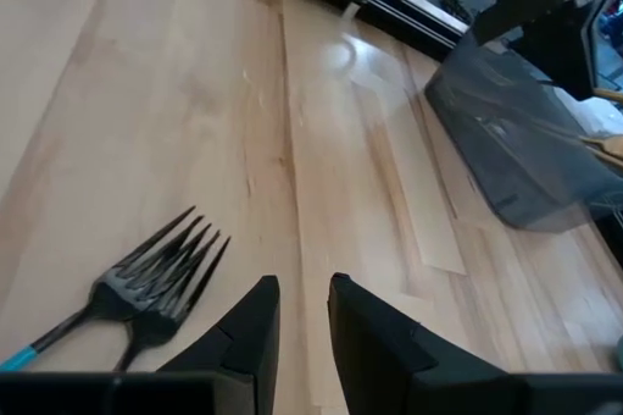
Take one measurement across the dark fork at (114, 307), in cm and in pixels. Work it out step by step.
Physical size ≈ 3.2 cm
Opposite edges: (94, 284), (148, 346)
Size in the image = sqrt((148 - 94)^2 + (346 - 284)^2) = 82 px
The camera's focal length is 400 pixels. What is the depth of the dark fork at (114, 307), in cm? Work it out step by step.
Depth = focal length * physical size / size in the image = 400 * 3.2 / 82 = 15.6 cm
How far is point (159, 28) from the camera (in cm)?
26.2
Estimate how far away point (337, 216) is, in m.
0.24
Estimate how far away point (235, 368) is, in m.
0.06
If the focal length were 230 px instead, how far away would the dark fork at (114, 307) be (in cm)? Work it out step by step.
Depth = focal length * physical size / size in the image = 230 * 3.2 / 82 = 9.0 cm
